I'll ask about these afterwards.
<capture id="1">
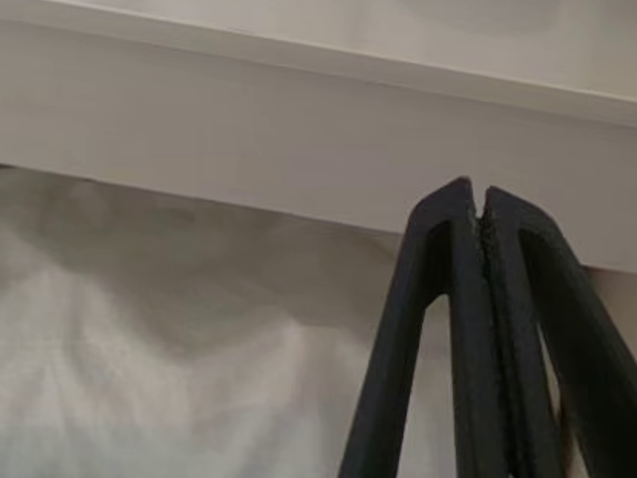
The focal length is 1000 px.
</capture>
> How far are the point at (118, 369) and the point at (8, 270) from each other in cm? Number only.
12
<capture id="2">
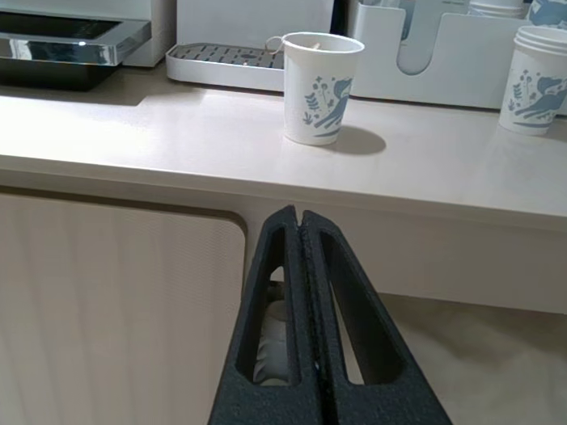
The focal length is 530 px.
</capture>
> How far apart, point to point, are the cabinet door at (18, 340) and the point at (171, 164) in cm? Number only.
27
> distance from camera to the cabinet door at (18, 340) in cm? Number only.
54
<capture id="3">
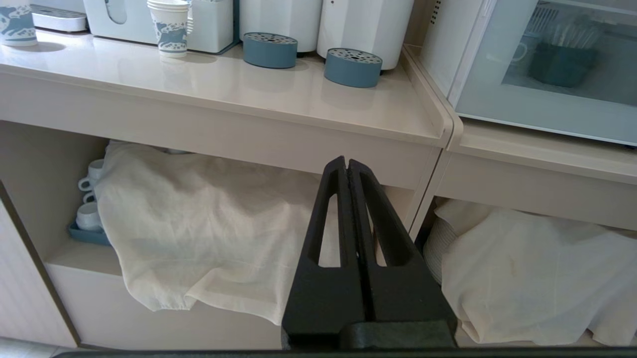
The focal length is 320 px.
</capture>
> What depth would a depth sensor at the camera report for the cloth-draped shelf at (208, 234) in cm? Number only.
80
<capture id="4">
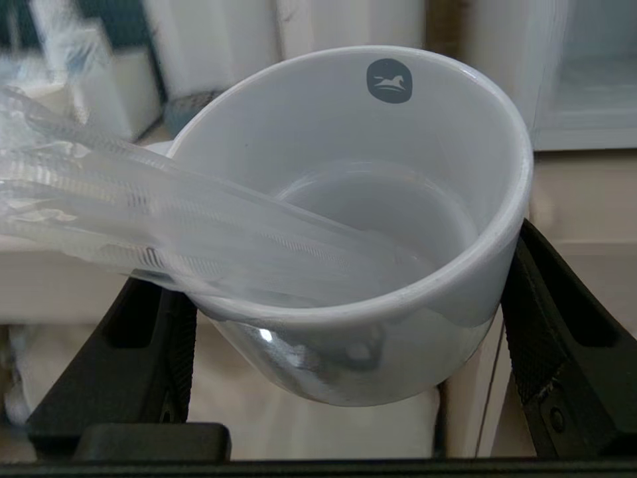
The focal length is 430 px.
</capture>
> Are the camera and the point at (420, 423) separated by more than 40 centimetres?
Yes
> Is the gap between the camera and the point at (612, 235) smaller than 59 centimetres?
Yes
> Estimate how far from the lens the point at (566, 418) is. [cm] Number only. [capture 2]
71
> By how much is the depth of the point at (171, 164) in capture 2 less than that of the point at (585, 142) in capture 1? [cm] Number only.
7
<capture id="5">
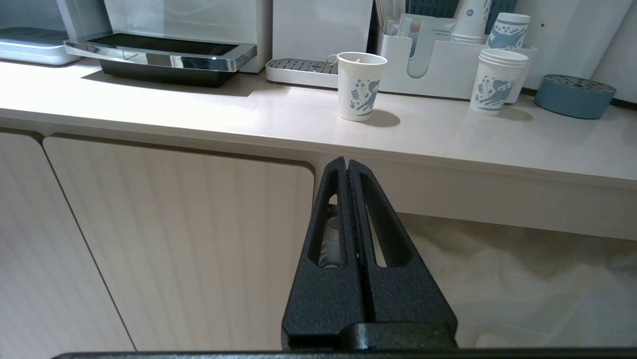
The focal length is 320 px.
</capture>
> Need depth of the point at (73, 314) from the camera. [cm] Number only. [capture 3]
91
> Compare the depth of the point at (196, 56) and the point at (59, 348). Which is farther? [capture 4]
point at (59, 348)
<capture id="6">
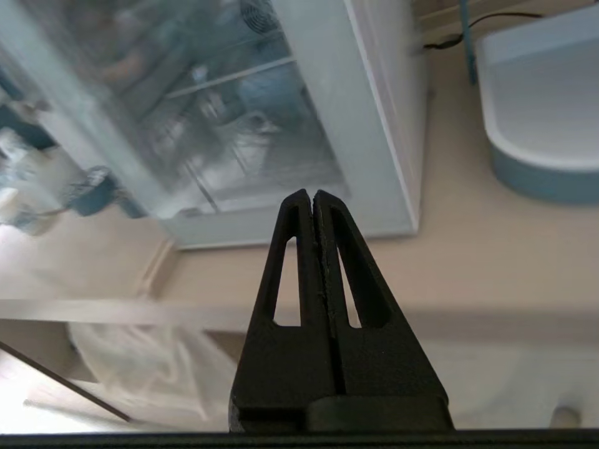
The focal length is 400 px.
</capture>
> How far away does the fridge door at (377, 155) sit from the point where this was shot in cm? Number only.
43
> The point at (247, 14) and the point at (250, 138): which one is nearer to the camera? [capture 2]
point at (250, 138)
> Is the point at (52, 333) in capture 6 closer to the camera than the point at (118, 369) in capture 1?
No
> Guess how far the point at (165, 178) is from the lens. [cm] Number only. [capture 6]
60
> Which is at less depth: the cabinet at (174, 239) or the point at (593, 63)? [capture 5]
cabinet at (174, 239)
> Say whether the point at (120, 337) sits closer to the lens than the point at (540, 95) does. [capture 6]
No
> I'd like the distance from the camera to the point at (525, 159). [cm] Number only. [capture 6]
44
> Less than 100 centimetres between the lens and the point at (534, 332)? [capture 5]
Yes
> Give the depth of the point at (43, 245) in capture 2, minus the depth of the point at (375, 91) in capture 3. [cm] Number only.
-20
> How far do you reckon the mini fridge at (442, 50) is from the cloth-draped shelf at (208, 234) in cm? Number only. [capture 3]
67
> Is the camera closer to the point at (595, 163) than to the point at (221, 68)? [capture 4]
Yes
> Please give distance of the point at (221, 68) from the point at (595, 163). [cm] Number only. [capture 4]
49
